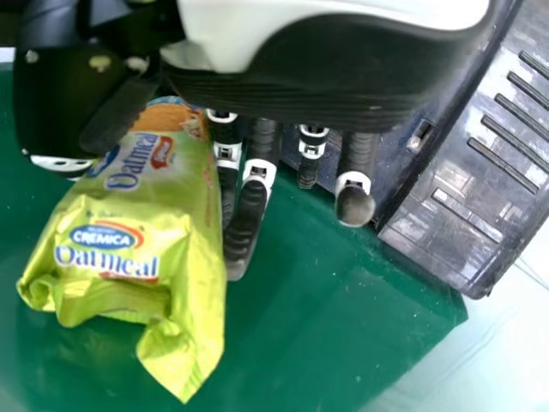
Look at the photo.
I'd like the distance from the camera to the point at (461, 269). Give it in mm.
It's roughly 169 millimeters from the lens.
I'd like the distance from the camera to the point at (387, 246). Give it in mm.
It's roughly 191 millimeters from the lens.
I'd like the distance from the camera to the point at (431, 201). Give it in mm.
It's roughly 169 millimeters from the lens.
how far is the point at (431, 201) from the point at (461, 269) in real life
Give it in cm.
I'd say 4.8 centimeters.
